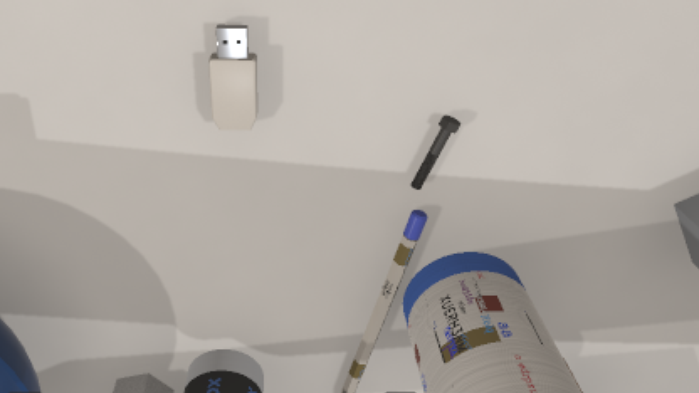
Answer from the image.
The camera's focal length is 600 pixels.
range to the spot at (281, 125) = 10 in
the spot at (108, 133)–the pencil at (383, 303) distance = 6 in
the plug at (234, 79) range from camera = 9 in
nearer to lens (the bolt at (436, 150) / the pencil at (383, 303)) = the bolt
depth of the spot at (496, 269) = 11 in
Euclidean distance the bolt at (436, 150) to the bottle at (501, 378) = 4 in
